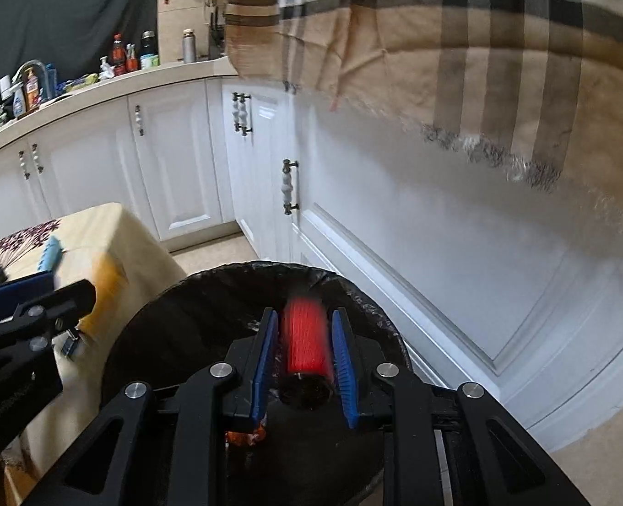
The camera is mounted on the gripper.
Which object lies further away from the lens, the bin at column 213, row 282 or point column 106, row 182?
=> point column 106, row 182
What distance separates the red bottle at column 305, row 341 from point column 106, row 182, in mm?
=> 1103
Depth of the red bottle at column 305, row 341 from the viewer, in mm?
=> 106
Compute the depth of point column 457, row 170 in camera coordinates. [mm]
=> 231
